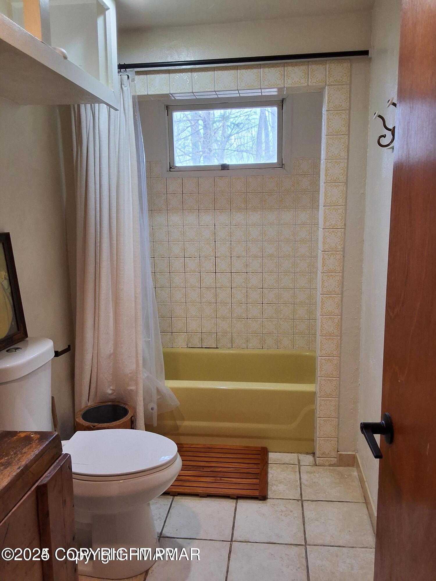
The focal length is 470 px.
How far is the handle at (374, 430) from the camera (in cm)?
91.3
